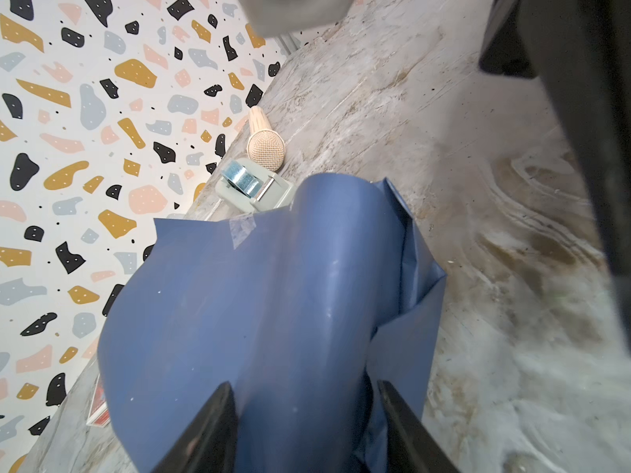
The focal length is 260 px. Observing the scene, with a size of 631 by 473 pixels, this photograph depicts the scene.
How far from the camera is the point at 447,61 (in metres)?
0.267

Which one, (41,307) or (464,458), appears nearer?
(464,458)

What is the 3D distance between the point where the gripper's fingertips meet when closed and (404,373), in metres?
0.039

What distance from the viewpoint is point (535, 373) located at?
4.39 inches

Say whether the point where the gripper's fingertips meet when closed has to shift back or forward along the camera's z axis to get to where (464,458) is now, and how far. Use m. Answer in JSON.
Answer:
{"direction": "forward", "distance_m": 0.018}

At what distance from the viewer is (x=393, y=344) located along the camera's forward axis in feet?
0.311

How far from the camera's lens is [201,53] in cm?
55.9

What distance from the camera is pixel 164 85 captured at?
511 millimetres

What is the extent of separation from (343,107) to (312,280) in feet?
1.018

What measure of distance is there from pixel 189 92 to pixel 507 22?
59.4 cm

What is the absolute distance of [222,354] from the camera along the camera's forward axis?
0.374 feet

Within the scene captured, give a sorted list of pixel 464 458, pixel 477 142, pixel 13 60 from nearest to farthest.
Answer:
pixel 464 458
pixel 477 142
pixel 13 60

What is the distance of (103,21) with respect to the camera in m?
0.446

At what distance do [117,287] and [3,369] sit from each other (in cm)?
16.8

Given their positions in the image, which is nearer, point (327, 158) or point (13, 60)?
point (327, 158)

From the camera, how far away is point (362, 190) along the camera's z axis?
0.099 meters

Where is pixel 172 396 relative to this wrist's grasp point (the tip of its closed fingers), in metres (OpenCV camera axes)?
(-0.063, 0.014, 0.026)

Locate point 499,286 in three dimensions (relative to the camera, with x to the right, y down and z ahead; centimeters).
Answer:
(9.4, 2.4, 13.7)

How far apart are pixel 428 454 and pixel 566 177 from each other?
0.521ft

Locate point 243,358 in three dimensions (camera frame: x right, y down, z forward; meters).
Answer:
(-0.029, 0.047, 0.105)

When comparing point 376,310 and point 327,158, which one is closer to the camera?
point 376,310

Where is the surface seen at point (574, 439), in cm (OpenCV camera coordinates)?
(9.5, 6.9, 9.6)

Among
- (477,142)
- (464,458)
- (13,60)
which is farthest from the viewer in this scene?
(13,60)

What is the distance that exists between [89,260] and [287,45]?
0.633 meters

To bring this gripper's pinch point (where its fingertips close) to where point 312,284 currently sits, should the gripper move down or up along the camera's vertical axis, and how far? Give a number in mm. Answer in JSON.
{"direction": "up", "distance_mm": 41}

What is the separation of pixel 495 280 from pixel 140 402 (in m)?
0.191

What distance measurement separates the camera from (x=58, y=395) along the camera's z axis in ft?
1.322
